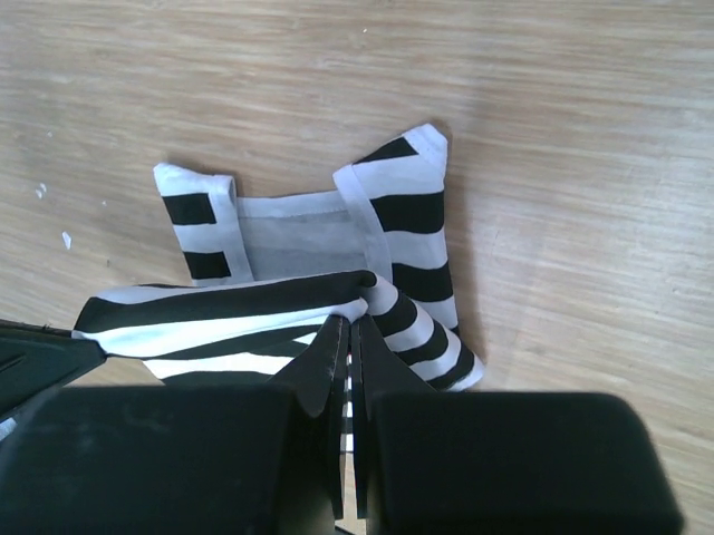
How far off is pixel 533,295 from whoever took this picture? Answer in cm.
~22cm

How far off is pixel 293,49 from whoever took this picture? Answer in cm.
~21cm

How far off is pixel 553,338 from whoever took this picture? Answer in cm.
~23cm

